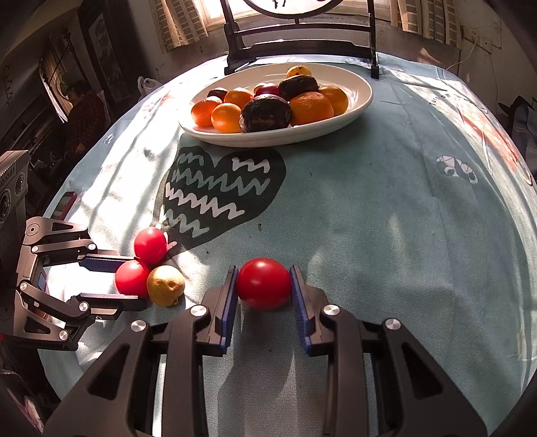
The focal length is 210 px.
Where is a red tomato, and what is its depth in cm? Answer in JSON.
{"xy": [263, 281], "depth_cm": 10.4}
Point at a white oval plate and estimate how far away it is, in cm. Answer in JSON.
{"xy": [358, 91], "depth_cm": 21.3}
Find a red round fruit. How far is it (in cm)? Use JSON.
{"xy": [150, 241], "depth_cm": 14.2}
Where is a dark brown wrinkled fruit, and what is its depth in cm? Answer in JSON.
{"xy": [267, 111], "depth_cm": 15.7}
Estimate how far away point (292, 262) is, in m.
0.133
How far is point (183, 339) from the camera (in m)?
0.060
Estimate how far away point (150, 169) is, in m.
0.235
